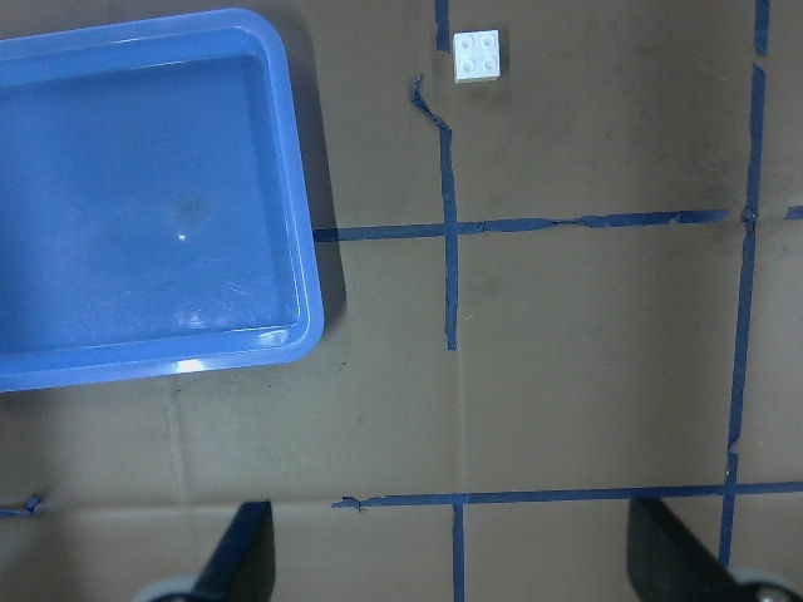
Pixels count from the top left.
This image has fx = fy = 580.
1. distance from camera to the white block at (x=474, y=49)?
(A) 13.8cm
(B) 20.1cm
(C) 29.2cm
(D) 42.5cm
(D)
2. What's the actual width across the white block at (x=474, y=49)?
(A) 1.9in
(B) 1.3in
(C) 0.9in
(B)
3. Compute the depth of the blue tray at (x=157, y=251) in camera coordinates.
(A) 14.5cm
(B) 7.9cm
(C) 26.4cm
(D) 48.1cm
(D)
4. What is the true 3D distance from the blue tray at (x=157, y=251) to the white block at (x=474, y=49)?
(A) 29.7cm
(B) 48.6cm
(A)
